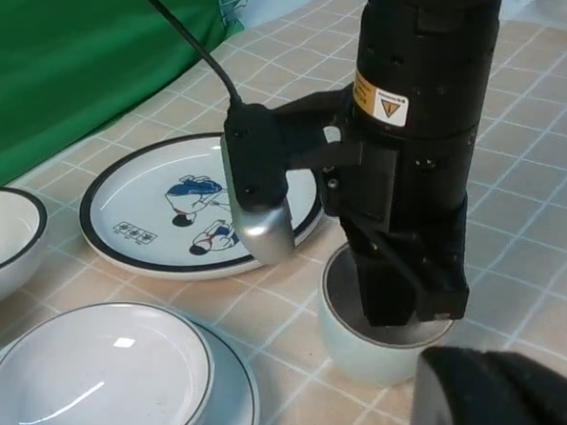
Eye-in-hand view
- Compare the depth of pixel <546, 252> and pixel <401, 313>; which is closer to the camera?
- pixel <401, 313>
- Tell me the distance between the camera and pixel <88, 403>.
- 49.3 cm
- What distance is pixel <441, 245> from the camera at?
- 43.6 cm
- Determine whether pixel <458, 220> is located at a distance greater than 70 cm from the camera. Reply YES or NO.
- NO
- Quick one: depth of pixel <67, 274>?
- 62.2 cm
- What's the depth to pixel <113, 296>?
- 59.8 cm
